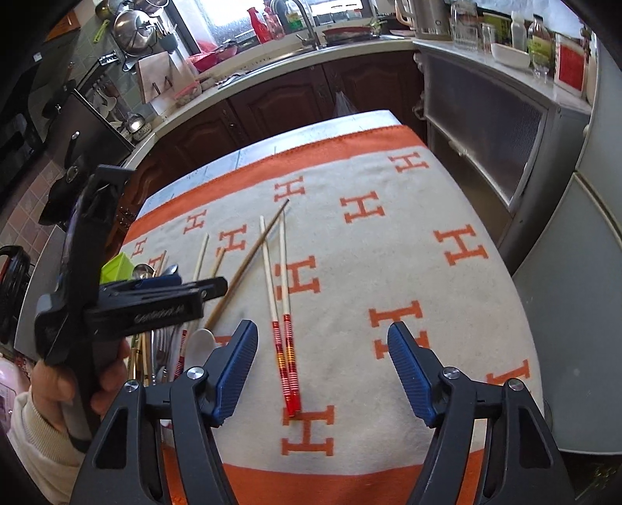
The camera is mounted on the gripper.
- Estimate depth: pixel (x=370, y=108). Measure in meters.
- 0.775 m
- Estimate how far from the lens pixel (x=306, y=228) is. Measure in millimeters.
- 280 mm
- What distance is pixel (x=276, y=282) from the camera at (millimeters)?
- 252 mm
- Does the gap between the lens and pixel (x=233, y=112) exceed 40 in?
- Nope
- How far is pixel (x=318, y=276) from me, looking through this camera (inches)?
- 9.5 in
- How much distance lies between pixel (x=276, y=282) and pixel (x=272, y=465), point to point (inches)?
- 7.3 in
